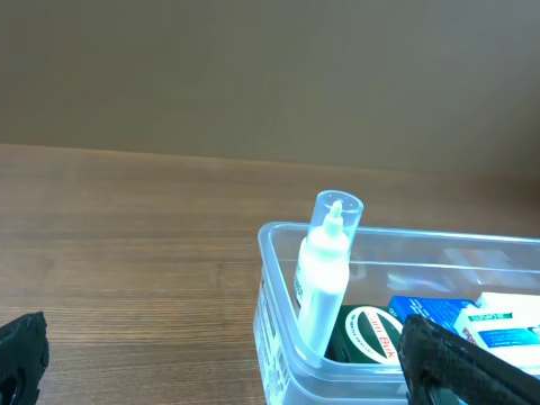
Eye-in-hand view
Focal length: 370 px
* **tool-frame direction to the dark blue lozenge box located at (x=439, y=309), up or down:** down
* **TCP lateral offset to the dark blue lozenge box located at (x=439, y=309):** right by 187 mm
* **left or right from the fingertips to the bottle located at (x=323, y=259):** right
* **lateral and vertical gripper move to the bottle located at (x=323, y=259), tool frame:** right by 63 mm and down by 63 mm
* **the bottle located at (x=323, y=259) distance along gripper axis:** 124 mm
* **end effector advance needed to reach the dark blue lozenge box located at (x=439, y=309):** 174 mm
